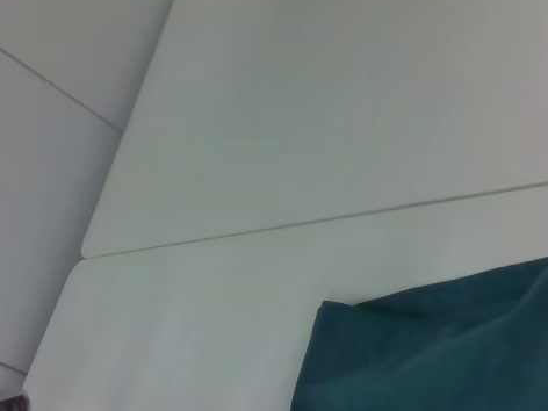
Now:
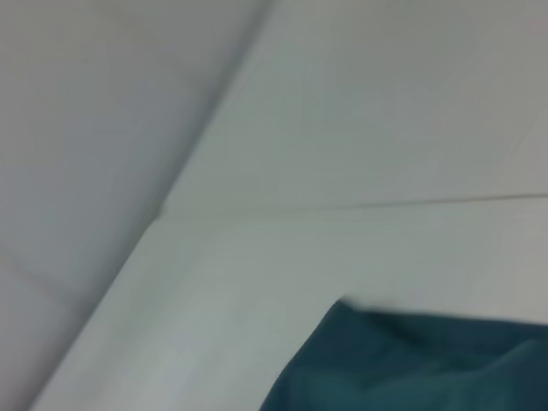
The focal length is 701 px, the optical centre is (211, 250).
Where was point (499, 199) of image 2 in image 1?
[384, 214]
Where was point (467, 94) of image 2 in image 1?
[334, 113]
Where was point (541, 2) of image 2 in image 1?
[383, 13]
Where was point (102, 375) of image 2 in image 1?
out of view
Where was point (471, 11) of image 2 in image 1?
[322, 29]
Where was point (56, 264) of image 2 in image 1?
out of view
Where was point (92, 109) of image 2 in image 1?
out of view
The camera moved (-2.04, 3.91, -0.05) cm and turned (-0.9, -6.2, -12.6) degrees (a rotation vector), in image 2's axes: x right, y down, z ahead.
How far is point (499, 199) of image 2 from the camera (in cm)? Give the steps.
Match in image 1: (384, 214)
Lens distortion: small
Corrected for the turn = (384, 214) rotated by (0.9, 6.2, 12.6) degrees = (472, 250)
Parallax in y = 250 − 199 = 51 px
Pixels from centre = 250 − 250 = 0 px
Depth = (focal length × move down − pixels from centre × move ahead) ÷ parallax = (701 × 3.91 − 0 × (-0.05)) ÷ 51 = (2740.91 − 0) ÷ 51 = 2740.91 ÷ 51 = 53.7 cm
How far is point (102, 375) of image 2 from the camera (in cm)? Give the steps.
Match in image 1: out of view, so can't triangulate
Estimated depth ≈ 81.4 cm
